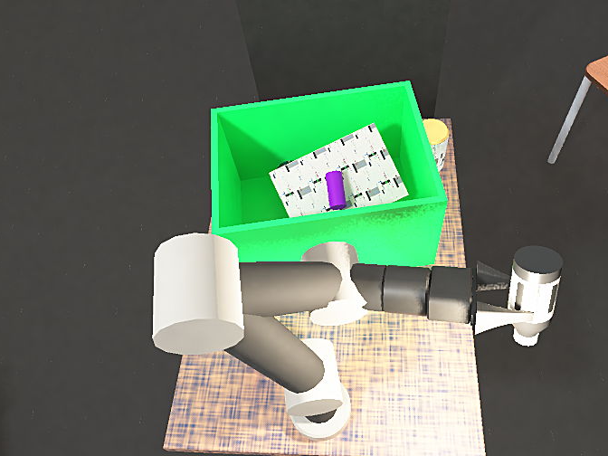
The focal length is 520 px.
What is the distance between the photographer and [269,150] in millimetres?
1137

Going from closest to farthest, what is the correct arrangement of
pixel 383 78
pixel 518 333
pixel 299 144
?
pixel 518 333, pixel 299 144, pixel 383 78

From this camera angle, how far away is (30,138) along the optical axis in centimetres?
239.6

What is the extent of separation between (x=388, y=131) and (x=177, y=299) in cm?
78.1

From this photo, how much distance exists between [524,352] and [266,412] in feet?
3.431

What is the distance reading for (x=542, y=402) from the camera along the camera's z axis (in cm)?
153.7

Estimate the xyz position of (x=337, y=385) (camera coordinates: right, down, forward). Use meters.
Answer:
(0.046, 0.222, 0.725)

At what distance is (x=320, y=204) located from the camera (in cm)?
101.6

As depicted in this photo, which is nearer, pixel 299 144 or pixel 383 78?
pixel 299 144

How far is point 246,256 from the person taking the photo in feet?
3.088

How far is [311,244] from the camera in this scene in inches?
36.65

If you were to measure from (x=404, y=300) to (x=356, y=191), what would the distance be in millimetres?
399

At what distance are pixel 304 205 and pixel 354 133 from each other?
0.568 ft

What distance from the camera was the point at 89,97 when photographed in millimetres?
2511

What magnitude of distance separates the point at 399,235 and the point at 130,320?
1.235 m

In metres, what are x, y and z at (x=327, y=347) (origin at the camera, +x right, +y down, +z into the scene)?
(0.034, 0.174, 0.750)

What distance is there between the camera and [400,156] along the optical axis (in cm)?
118.7

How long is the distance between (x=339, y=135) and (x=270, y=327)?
64.2 cm

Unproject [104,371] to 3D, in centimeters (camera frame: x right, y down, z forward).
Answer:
(-66.2, 47.6, 175.0)

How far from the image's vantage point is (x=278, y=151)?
1.142 meters

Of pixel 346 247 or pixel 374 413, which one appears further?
pixel 374 413

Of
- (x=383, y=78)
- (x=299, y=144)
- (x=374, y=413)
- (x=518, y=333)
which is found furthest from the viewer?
(x=383, y=78)

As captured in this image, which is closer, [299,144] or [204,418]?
[204,418]
